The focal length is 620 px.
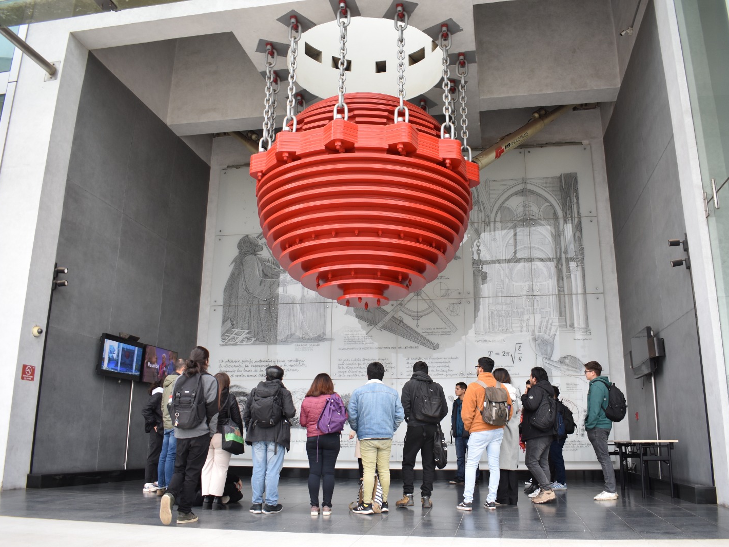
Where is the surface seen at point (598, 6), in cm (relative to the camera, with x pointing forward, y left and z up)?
(954, -366, 416)

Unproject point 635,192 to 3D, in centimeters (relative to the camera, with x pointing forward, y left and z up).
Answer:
(848, -377, 112)

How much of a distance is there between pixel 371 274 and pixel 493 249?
5.12 m

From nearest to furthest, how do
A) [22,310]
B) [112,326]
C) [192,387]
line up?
[192,387], [22,310], [112,326]

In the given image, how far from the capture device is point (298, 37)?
7.22 meters

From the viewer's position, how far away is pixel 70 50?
812cm

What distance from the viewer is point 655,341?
7.47 metres

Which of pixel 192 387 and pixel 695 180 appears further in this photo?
pixel 695 180

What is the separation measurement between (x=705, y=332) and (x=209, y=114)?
804 centimetres

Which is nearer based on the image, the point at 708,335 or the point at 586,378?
the point at 708,335

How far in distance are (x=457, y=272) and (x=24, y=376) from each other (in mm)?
6459

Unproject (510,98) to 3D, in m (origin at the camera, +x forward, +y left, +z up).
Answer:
(9.38, -2.24, 2.68)

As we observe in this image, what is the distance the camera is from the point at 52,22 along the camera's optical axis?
27.2 feet

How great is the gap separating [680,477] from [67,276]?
776 centimetres

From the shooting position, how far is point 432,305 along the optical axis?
10.3m

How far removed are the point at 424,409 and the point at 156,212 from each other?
6312mm

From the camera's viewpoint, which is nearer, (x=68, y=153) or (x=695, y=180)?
(x=695, y=180)

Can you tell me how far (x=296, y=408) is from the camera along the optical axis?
1046 centimetres

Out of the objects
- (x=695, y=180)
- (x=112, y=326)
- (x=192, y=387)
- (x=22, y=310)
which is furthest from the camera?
(x=112, y=326)

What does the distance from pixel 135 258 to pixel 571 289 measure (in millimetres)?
6919

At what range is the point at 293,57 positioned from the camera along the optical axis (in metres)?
6.20

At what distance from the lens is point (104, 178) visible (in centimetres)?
884

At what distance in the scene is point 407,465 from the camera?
571 cm
